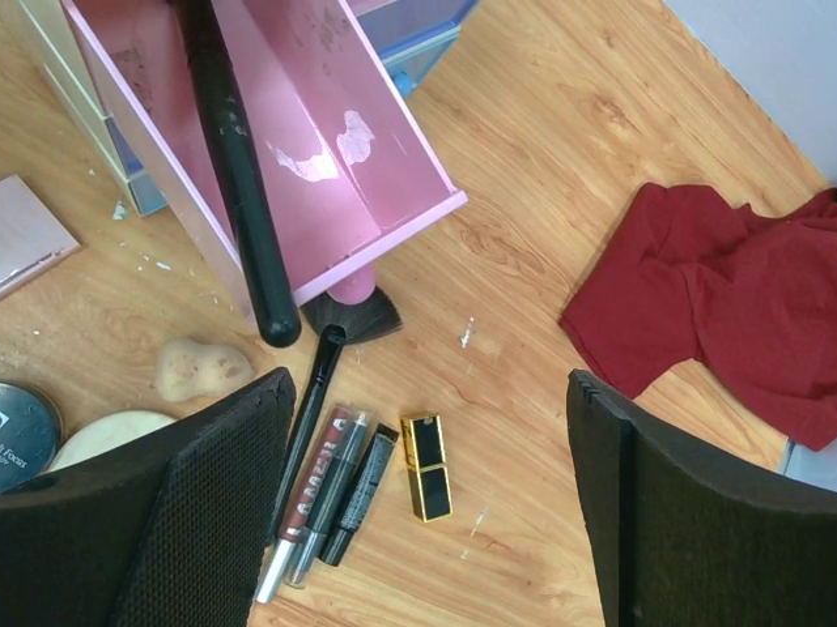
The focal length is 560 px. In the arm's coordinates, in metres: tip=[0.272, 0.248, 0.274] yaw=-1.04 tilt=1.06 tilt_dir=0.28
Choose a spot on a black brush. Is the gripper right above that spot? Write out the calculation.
Black brush: pixel (349, 325)
Where the gripper would land: (288, 386)
Gap right in the picture ≈ 0.038 m
Gap up in the picture ≈ 0.043 m
Picture right, in the arm's axes = (cos(yaw), sin(yaw)) = (cos(-1.04), sin(-1.04)) = (0.506, -0.862)
Picture up, in the arm's axes = (-sin(yaw), cos(yaw)) = (0.862, 0.506)
Move = gap right × picture right + gap up × picture up = 0.038 × (0.506, -0.862) + 0.043 × (0.862, 0.506) = (0.056, -0.011) m
New position = tip + move = (0.272, 0.248) + (0.056, -0.011) = (0.328, 0.237) m
Length of the move = √(0.056² + (-0.011)²) = 0.057 m
Lined up (within 0.02 m)? 0.057 ≥ 0.02, so no
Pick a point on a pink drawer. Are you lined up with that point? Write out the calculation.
Pink drawer: pixel (360, 188)
Where the gripper would land: (288, 386)
Gap right in the picture ≈ 0.000 m
Gap up in the picture ≈ 0.081 m
Picture right, in the arm's axes = (cos(yaw), sin(yaw)) = (cos(-1.04), sin(-1.04)) = (0.506, -0.862)
Picture up, in the arm's axes = (-sin(yaw), cos(yaw)) = (0.862, 0.506)
Move = gap right × picture right + gap up × picture up = 0.000 × (0.506, -0.862) + 0.081 × (0.862, 0.506) = (0.070, 0.041) m
New position = tip + move = (0.272, 0.248) + (0.070, 0.041) = (0.342, 0.289) m
Length of the move = √(0.070² + 0.041²) = 0.081 m
Lined up (within 0.02 m)? 0.081 ≥ 0.02, so no
